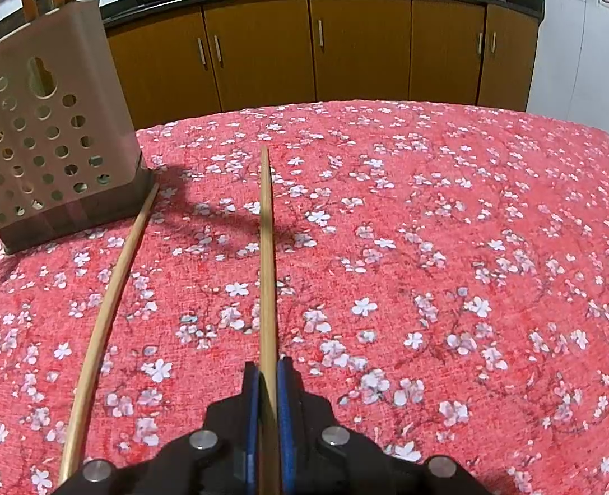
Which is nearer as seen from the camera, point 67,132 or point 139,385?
point 139,385

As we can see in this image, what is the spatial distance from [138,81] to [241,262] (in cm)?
125.8

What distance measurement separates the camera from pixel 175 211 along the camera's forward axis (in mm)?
205

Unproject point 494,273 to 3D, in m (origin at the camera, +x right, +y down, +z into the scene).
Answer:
(0.099, 0.011, 0.160)

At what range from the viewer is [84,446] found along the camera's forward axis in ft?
0.328

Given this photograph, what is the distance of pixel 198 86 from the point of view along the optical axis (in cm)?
116.7

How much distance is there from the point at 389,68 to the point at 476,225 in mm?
1330

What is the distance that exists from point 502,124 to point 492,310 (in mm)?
266

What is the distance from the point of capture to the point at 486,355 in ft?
0.417

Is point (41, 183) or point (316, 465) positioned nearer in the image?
point (316, 465)

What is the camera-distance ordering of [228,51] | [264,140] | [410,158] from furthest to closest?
[228,51] → [264,140] → [410,158]

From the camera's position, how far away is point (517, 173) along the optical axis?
0.238 meters

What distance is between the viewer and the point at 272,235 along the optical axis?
182mm

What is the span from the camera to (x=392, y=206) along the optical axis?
7.91 inches

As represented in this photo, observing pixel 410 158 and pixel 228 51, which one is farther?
pixel 228 51

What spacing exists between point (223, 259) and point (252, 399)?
0.316 feet

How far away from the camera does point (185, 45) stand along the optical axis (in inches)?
41.17

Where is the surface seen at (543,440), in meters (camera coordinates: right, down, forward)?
(0.099, 0.071, 0.096)

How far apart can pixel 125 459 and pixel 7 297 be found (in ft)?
0.474

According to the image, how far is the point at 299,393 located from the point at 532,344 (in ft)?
0.371

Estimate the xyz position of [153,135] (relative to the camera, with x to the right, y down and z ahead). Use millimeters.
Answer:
(-139, -110, 293)

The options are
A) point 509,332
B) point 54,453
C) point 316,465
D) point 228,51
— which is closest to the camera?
point 316,465

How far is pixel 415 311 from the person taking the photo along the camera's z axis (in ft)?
0.476
